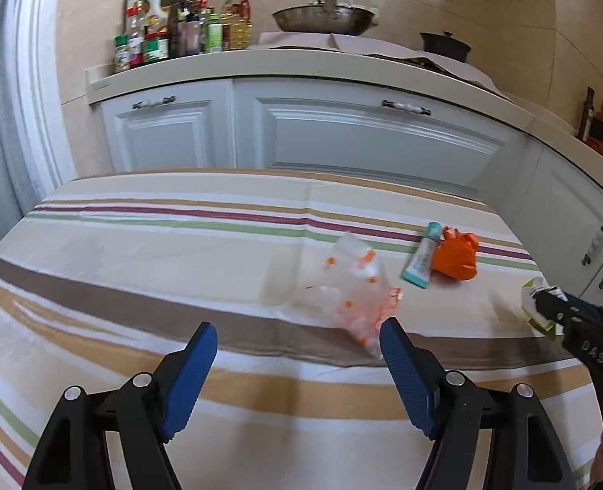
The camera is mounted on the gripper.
The range from the camera to the point at (139, 391) is 62 millimetres.
Between the point at (497, 385) and the point at (313, 100), the nearer to the camera turns out to be the point at (497, 385).
The scene depth at the point at (306, 88) is 513 millimetres.
From the look of it, the point at (327, 333) is 167 millimetres from the camera.
Looking through the camera, the point at (307, 135) is about 587 millimetres away.
The camera is separated from the point at (135, 82) by 463 millimetres.
